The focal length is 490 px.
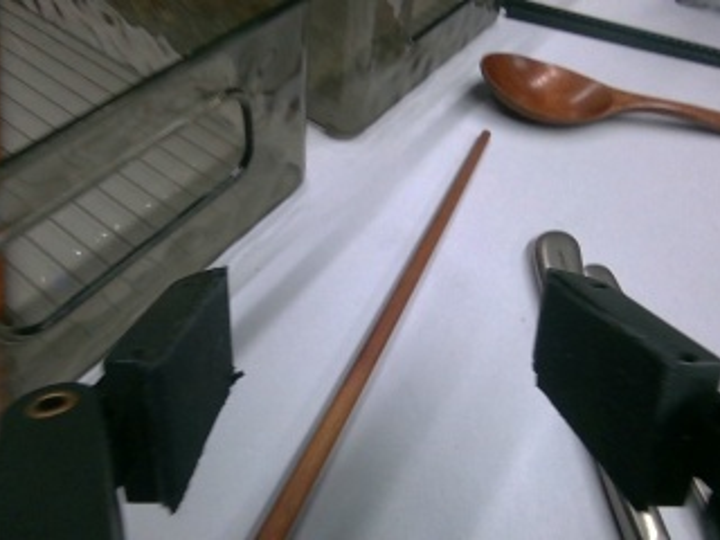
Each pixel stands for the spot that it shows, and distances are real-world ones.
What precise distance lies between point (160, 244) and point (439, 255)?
0.099 meters

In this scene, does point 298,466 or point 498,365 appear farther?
point 498,365

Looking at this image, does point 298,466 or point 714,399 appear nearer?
point 714,399

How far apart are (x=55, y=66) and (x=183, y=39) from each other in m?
0.081

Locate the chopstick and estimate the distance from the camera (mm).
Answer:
(383, 327), 163 mm

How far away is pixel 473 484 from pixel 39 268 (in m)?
0.156

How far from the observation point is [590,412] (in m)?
0.081

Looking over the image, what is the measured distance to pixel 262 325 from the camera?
0.161m

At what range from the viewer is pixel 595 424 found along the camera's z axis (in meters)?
0.080

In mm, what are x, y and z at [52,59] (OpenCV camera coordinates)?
(-147, -101, 227)

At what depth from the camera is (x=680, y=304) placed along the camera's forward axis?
0.184 meters

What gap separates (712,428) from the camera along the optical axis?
0.219 feet

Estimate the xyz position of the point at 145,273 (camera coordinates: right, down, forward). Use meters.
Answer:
(-0.064, 0.001, 0.143)

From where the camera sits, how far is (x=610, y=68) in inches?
10.69

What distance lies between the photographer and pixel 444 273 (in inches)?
7.12

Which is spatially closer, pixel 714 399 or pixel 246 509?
pixel 714 399

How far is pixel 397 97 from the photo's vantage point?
229mm

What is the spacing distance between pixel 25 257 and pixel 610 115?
0.263 m
